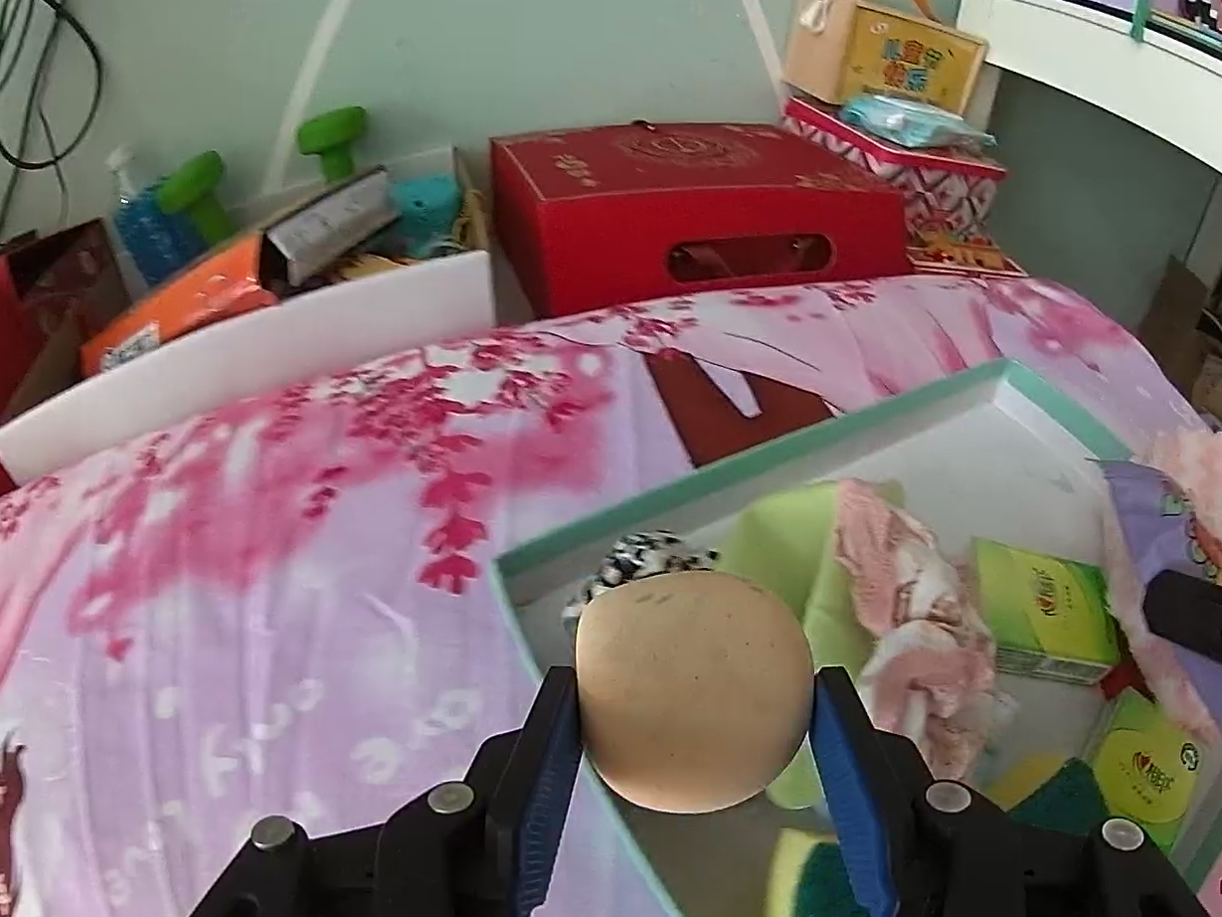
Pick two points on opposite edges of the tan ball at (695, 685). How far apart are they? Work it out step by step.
Physical size ≈ 4.7 cm
Opposite edges: (682, 573), (711, 810)
Size in the image = √((711 - 682)² + (810 - 573)²) = 239 px
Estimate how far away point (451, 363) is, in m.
0.306
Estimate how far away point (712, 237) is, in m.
0.424
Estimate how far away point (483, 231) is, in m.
0.354
